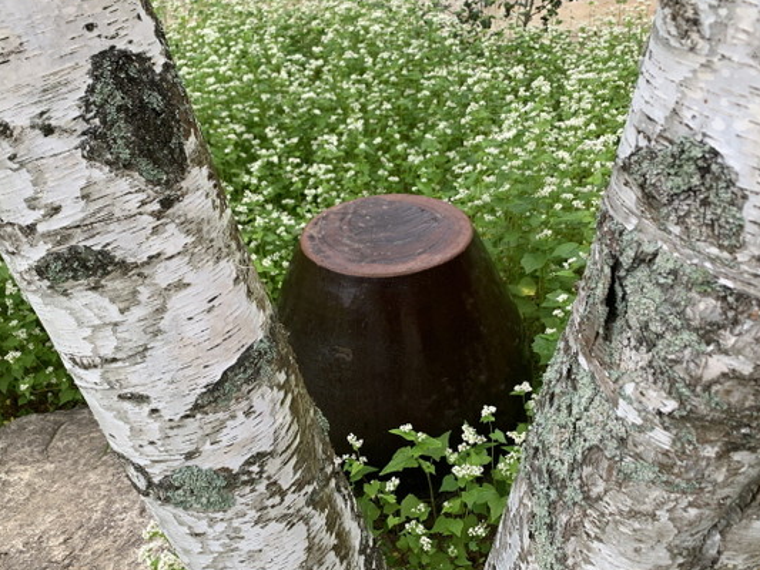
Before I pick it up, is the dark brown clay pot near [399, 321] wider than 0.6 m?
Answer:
No
